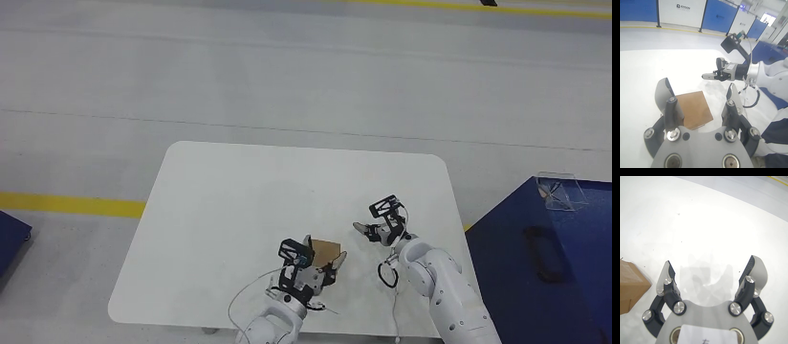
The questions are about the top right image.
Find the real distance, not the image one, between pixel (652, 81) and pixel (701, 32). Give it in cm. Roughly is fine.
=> About 344 cm.
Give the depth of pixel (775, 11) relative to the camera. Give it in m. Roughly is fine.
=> Approximately 3.88 m.
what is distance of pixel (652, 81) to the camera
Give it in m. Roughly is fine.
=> It's roughly 0.29 m from the lens.
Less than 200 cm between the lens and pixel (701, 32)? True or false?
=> False.
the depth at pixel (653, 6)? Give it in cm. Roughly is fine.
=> Roughly 190 cm.
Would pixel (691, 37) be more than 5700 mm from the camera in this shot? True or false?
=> False.
